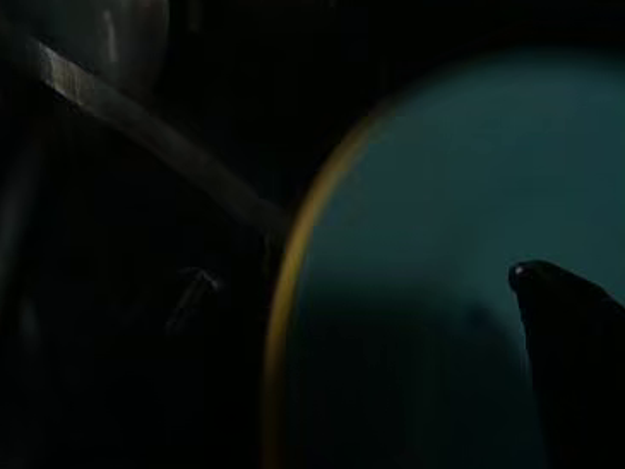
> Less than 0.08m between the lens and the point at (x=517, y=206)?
No.
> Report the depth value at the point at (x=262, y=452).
About 10.0cm.
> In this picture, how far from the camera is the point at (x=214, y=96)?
About 18.7cm.
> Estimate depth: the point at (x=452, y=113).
About 15.4cm.
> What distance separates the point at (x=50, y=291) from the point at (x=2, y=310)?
About 0.9cm.
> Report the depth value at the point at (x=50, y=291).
About 13.7cm.
